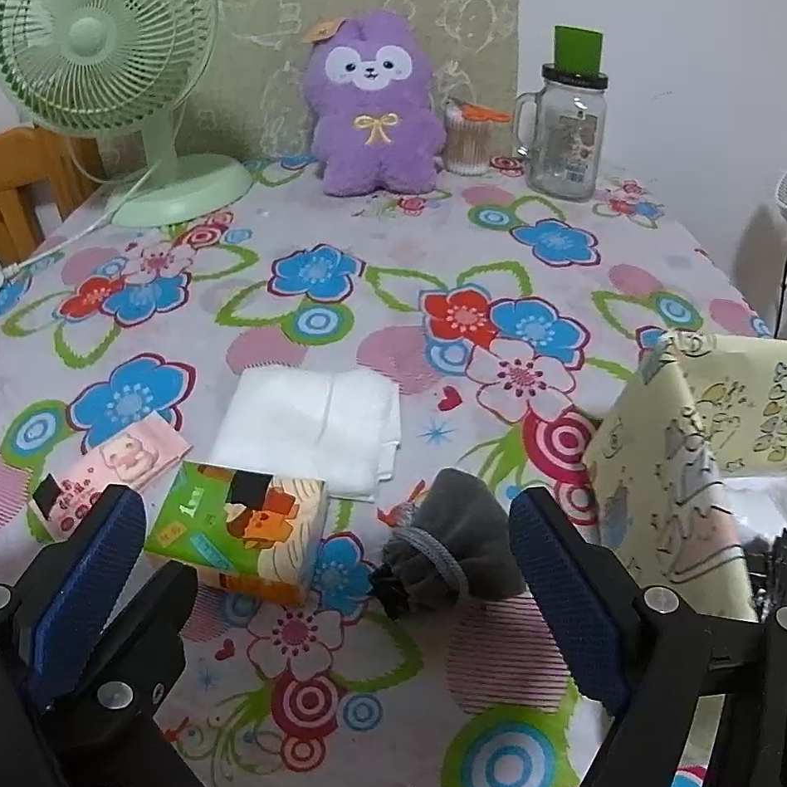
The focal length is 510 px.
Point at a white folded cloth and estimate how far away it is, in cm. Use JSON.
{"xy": [313, 425], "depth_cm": 25.0}
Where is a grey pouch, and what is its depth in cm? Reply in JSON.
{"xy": [446, 549], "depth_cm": 17.7}
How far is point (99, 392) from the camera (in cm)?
31.1
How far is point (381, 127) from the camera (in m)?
0.47
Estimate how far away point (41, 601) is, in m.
0.07
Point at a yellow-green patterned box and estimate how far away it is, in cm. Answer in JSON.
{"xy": [695, 442], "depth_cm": 13.1}
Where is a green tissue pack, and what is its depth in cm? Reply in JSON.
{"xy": [238, 525], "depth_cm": 20.5}
